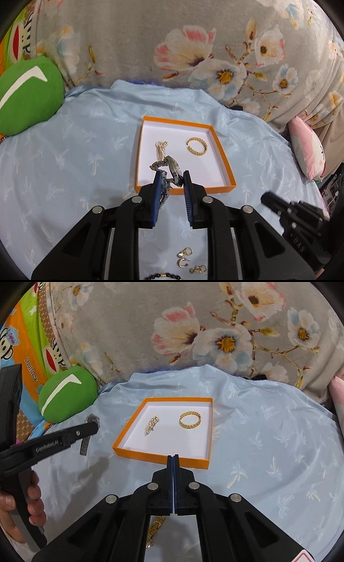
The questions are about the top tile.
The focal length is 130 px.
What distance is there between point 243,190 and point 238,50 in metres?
0.43

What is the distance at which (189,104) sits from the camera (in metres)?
0.43

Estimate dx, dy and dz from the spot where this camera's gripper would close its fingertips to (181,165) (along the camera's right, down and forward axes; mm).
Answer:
(22, 23, 168)

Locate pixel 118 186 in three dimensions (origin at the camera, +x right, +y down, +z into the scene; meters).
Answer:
(-0.100, 0.088, 0.222)

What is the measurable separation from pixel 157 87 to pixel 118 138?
22.5 cm

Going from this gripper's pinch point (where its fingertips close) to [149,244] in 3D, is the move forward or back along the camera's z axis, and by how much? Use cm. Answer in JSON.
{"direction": "forward", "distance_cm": 2.8}

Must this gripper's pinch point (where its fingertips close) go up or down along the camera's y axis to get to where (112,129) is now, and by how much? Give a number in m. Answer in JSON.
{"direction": "up", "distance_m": 0.063}

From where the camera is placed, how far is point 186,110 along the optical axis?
1.364ft

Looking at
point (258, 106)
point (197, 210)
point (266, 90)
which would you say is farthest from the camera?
point (258, 106)

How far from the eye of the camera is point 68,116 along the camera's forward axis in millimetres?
293

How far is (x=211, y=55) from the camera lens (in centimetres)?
35.8

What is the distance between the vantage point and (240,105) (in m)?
0.54

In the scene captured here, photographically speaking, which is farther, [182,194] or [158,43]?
[158,43]

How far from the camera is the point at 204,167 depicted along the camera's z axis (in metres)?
0.31

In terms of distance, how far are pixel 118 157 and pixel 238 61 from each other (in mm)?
476

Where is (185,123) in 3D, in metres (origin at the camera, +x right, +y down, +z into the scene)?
(0.040, -0.048, 0.377)

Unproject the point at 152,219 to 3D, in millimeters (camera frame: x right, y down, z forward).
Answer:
(-11, 43, 61)

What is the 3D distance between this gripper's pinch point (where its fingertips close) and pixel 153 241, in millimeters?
135

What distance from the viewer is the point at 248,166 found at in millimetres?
351

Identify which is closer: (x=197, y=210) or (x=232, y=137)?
(x=197, y=210)

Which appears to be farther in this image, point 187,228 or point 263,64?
point 263,64

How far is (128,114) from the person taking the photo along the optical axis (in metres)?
0.37

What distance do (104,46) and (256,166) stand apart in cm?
62.0

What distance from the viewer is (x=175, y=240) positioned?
0.564ft

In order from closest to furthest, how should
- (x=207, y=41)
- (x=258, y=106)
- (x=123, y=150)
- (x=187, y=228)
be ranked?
(x=187, y=228)
(x=123, y=150)
(x=207, y=41)
(x=258, y=106)

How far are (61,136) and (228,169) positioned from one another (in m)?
0.43

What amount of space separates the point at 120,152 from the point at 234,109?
51.2 centimetres
